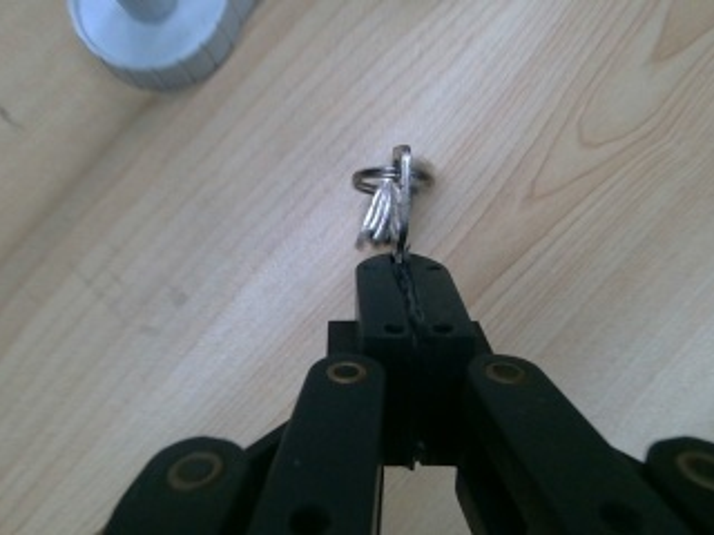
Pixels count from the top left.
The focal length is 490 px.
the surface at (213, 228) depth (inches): 7.1
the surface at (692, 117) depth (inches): 7.0
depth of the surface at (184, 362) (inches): 6.9
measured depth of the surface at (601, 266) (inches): 6.9
